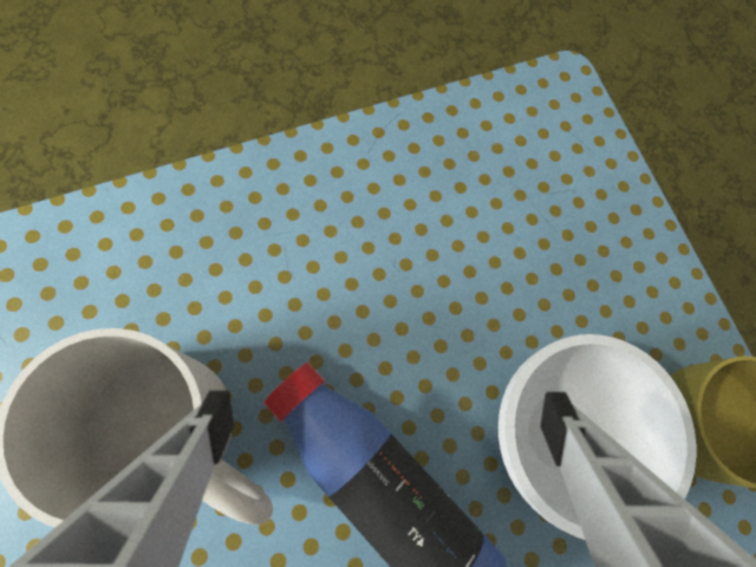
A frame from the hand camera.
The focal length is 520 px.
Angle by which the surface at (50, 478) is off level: 90°
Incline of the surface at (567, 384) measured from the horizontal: 38°
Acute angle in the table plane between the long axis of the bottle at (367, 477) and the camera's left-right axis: 46°
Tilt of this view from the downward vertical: 16°
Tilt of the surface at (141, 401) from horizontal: 0°
